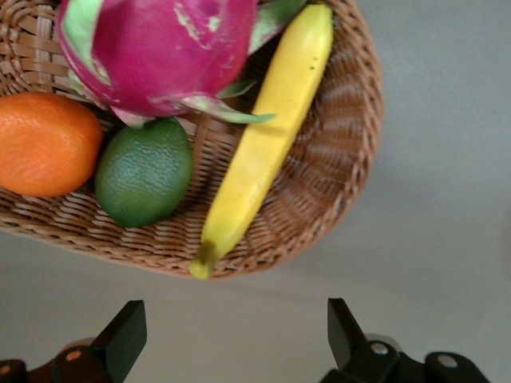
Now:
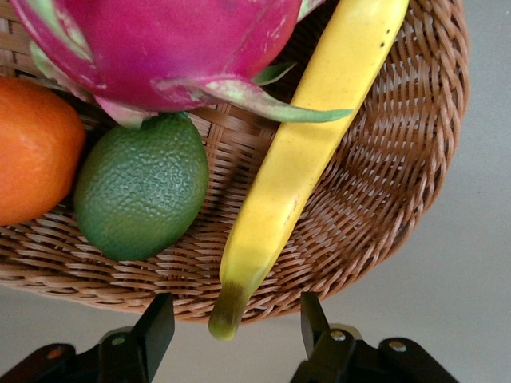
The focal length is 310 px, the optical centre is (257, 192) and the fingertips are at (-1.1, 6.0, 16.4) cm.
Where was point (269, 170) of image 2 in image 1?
[238, 160]
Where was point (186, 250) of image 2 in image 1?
[178, 224]
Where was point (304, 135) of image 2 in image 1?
[264, 133]
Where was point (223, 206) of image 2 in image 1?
[207, 190]
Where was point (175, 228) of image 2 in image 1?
[167, 201]
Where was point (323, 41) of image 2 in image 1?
[272, 65]
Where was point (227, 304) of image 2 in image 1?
[203, 254]
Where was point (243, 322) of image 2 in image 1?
[221, 277]
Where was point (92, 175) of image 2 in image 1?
[108, 162]
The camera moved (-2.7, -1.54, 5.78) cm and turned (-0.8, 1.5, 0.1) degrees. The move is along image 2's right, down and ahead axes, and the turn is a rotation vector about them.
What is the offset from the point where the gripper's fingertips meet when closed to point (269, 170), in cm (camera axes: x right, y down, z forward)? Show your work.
In image 1: (238, 160)
Lens distortion: small
With the camera's turn undone = (238, 160) rotated by (0.8, -1.5, -0.1) degrees = (230, 156)
Disparity in x = 230 - 269 = -39 px
Pixels from centre = 230 - 257 = -27 px
Depth = (focal length * move right - pixels from centre * move ahead) / disparity = (310 * (-2.7) - (-27) * 5.78) / (-39) = (-837 - (-156.06)) / (-39) = -680.94 / (-39) = 17.5 cm
Right of the camera = (x - centre x) * depth / focal length = (269 - 257) * 17.5 / 310 = 0.7 cm
Down from the camera = (y - centre y) * depth / focal length = (170 - 192) * 17.5 / 310 = -1.2 cm
From the fingertips = (right, down, depth) - fingertips = (0.7, -1.2, 17.5) - (-1.1, 6.0, 16.4) = (1.8, -7.2, 1.1) cm
Between the fingers? no
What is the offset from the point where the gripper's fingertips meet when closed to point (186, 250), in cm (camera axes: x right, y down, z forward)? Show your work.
In image 1: (178, 224)
Lens distortion: small
With the camera's turn undone = (178, 224) rotated by (0.8, -1.5, -0.1) degrees = (169, 220)
Disparity in y = 220 - 250 = -30 px
Pixels from centre = 220 - 192 = 28 px
Depth = (focal length * move down - pixels from centre * move ahead) / disparity = (310 * (-1.54) - 28 * 5.78) / (-30) = (-477.4 - 161.84) / (-30) = -639.24 / (-30) = 21.3 cm
Right of the camera = (x - centre x) * depth / focal length = (186 - 257) * 21.3 / 310 = -4.9 cm
Down from the camera = (y - centre y) * depth / focal length = (250 - 192) * 21.3 / 310 = 4.0 cm
From the fingertips = (right, down, depth) - fingertips = (-4.9, 4.0, 21.3) - (-1.1, 6.0, 16.4) = (-3.8, -2.0, 4.9) cm
Between the fingers? no
